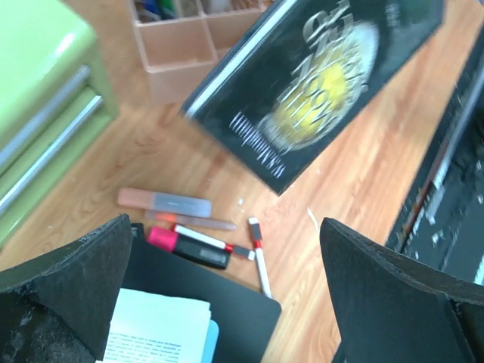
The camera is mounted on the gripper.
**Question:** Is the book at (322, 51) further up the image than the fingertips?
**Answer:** Yes

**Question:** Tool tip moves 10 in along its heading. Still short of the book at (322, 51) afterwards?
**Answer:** No

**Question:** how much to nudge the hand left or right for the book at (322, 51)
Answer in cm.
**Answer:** 6.5 cm to the right

